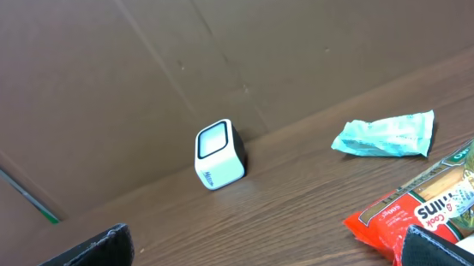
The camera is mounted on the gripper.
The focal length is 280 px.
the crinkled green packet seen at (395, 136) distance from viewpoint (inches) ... 15.0
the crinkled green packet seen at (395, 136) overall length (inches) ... 4.8
